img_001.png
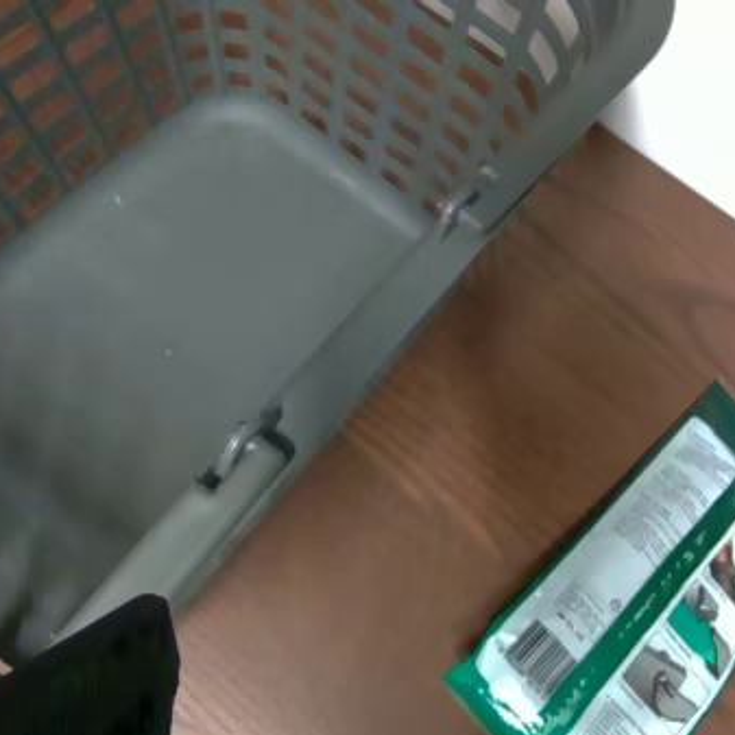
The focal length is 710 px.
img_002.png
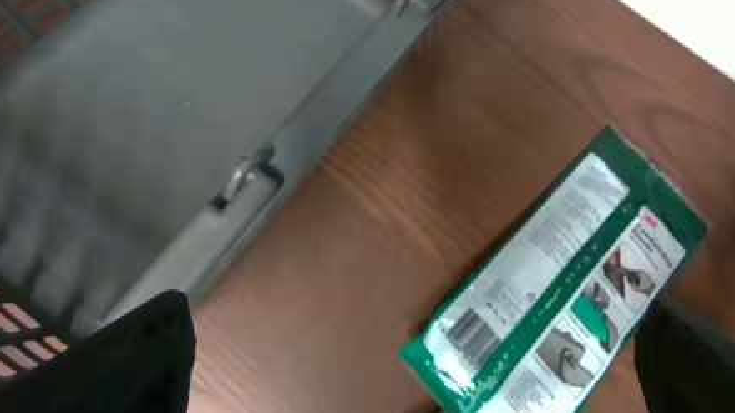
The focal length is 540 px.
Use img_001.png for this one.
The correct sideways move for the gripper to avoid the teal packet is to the left.
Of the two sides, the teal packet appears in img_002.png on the right.
